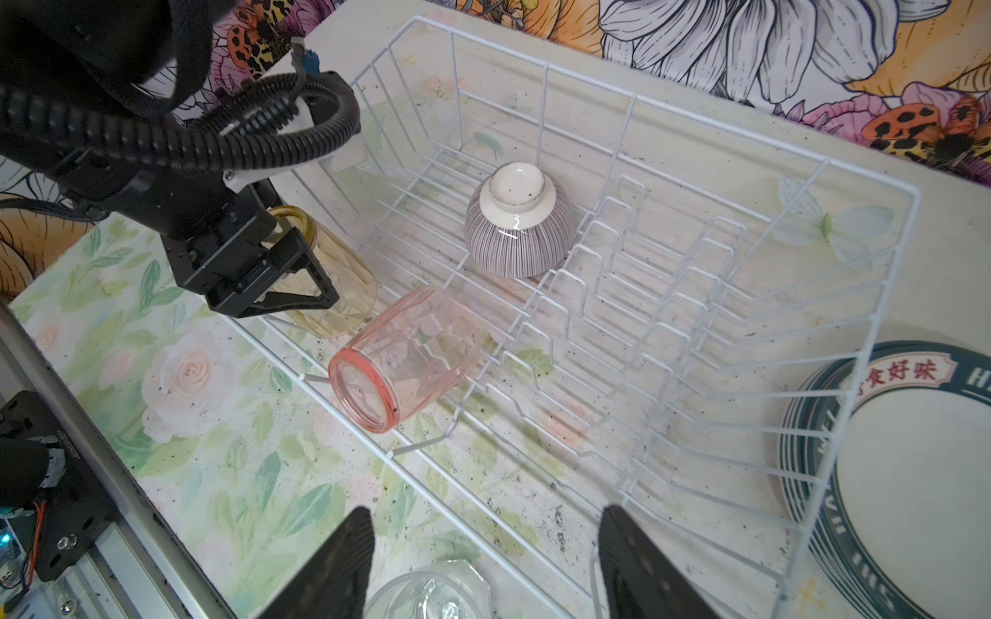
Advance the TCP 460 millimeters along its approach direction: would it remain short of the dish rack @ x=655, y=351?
No.

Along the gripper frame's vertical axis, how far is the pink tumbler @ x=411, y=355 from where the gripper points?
36 millimeters down.

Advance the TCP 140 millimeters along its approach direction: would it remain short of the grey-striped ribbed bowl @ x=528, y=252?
Yes.

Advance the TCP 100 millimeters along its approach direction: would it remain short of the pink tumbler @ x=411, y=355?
Yes.

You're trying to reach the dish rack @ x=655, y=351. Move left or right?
Right.

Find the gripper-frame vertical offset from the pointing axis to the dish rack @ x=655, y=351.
78 millimeters down.

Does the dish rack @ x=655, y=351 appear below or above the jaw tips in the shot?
Above.

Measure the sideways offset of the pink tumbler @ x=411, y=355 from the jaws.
49 millimeters to the left.

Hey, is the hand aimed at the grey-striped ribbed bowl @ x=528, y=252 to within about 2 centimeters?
No.

